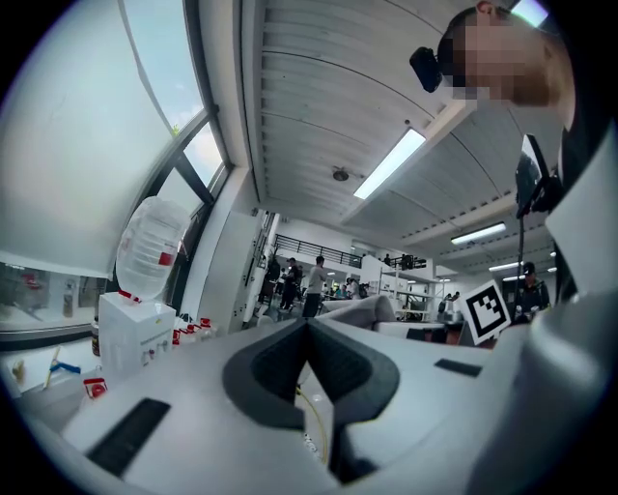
[request] camera to the point at [310, 231] distance pls
[reply] The range from the camera to the point at [310, 231] is 13.1 feet.
[request] Please report the distance between the lens and the point at [285, 223].
[reply] In this image, the depth of the point at [285, 223] is roughly 12.9 feet.
[request] Tell me the depth offset from the point at [329, 336] to the point at [260, 146].
[reply] Subtracting the depth of the point at [329, 336] from that of the point at [260, 146] gives 5.5 feet.
[request] Where along the depth axis is the point at [264, 155], counting from the camera?
[reply] The range from the camera to the point at [264, 155] is 6.6 feet.
